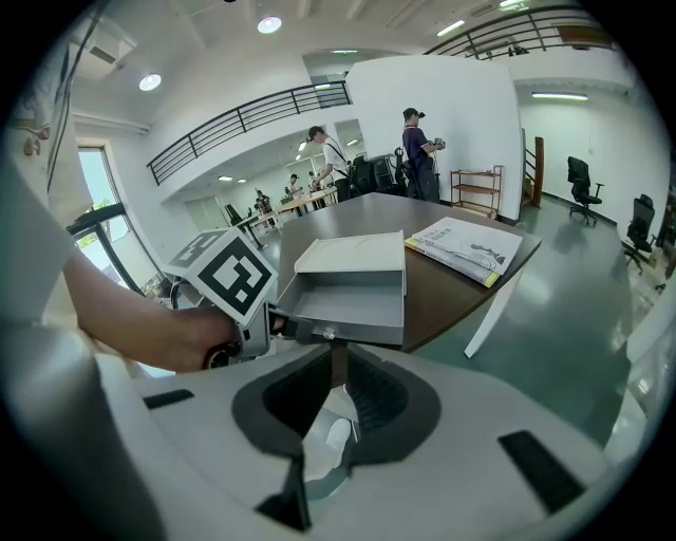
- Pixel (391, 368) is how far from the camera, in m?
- 0.071 m
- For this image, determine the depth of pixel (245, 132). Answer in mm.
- 2905 mm
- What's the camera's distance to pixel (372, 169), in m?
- 3.005 m
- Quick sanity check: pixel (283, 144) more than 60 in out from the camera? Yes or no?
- yes
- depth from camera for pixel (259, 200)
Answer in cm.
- 427.9 cm
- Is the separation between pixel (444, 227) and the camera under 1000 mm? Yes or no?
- yes
